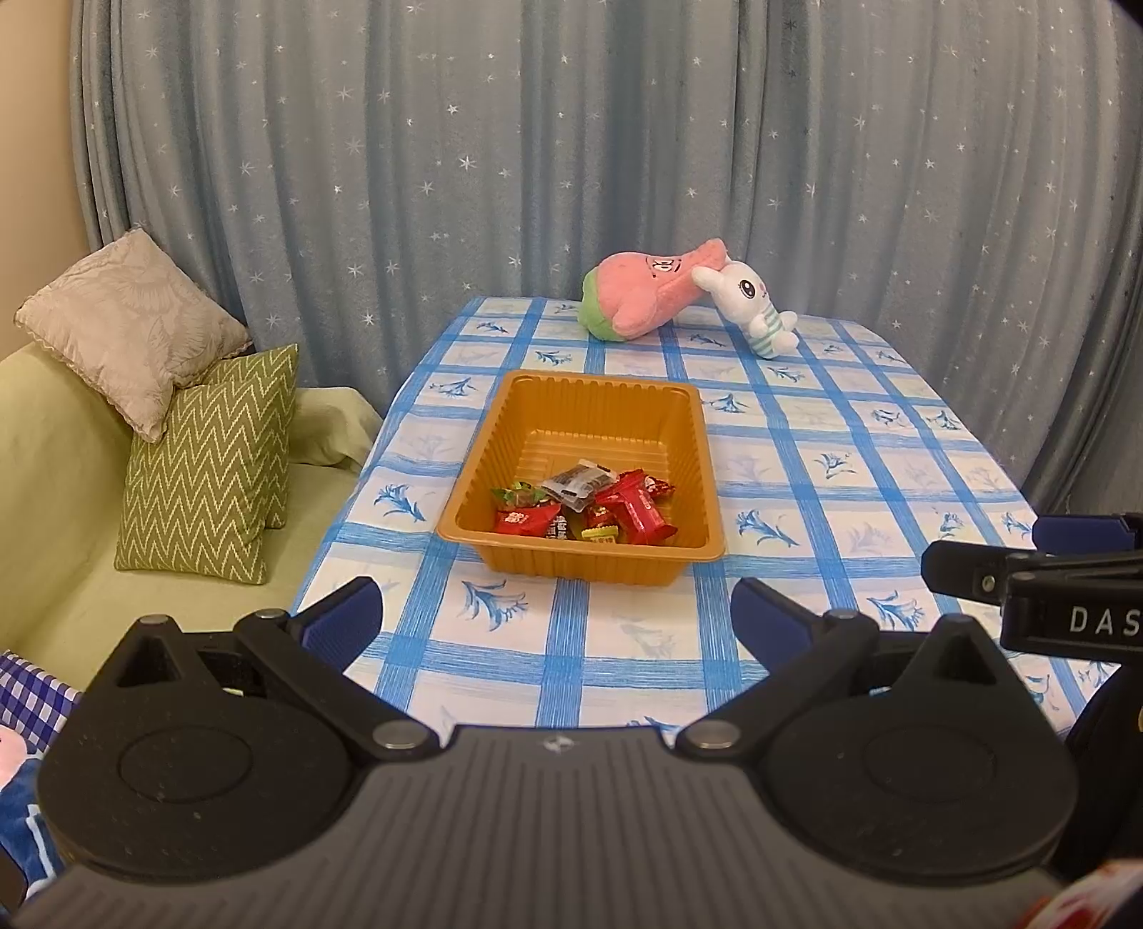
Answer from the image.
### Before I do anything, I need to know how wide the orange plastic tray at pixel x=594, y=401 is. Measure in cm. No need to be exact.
21 cm

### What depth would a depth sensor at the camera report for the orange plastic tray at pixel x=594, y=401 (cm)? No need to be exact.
59 cm

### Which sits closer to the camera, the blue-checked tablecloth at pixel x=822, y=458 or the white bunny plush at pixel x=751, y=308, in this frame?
The blue-checked tablecloth

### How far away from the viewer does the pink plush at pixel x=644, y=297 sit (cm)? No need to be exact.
74 cm

